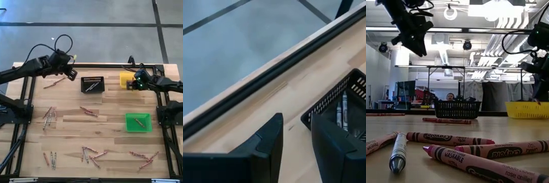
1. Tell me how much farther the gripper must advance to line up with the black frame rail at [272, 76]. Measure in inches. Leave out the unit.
10.1
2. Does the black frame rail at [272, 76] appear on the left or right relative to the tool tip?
left
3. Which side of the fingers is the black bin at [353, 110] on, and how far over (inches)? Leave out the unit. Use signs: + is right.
+5.3
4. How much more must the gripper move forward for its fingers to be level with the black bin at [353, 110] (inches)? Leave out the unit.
8.2
